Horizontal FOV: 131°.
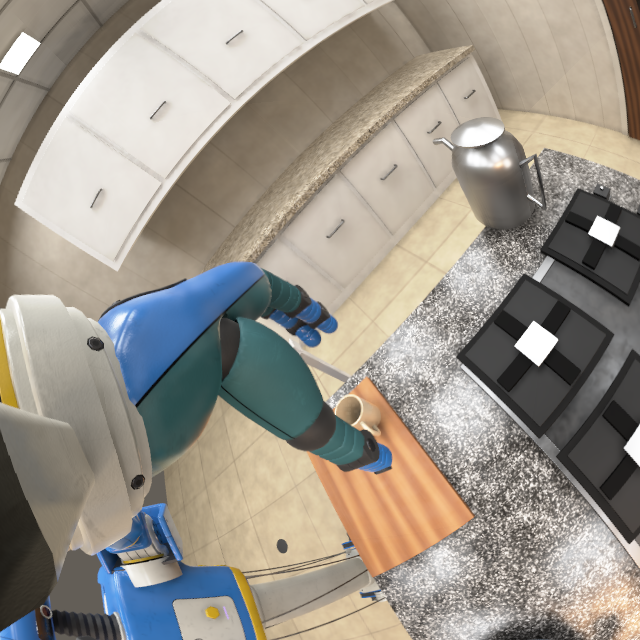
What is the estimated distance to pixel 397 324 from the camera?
6.158ft

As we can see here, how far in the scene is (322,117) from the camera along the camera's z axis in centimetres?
210.9

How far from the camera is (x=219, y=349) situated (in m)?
0.077

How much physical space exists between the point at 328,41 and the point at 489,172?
8.249ft

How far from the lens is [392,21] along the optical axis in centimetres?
163.4

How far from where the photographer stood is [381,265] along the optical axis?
2232mm

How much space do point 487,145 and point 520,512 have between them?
2.526 feet

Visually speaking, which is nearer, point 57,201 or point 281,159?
point 57,201

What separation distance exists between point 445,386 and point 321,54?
9.208ft

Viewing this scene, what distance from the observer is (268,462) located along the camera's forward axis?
205.6 cm

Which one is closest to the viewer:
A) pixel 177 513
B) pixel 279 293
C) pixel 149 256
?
pixel 279 293

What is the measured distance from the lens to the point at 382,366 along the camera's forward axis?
720mm

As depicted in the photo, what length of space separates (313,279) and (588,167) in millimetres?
1826

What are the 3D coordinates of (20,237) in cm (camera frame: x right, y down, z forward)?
(-275.0, -75.7, 142.6)

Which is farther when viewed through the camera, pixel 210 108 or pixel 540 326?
pixel 210 108

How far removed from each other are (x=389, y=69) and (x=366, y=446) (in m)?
3.277

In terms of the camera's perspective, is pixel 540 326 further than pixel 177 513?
No

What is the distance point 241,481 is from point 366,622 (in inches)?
62.51

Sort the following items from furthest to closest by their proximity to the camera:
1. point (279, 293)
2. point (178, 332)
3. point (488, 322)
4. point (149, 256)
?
point (149, 256), point (488, 322), point (279, 293), point (178, 332)

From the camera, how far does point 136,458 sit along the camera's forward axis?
0.142 feet

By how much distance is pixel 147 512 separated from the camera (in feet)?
1.470

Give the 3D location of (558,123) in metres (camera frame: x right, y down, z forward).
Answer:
(2.223, -1.832, 1.461)

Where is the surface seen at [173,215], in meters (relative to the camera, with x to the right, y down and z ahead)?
(-1.272, -0.908, 2.093)
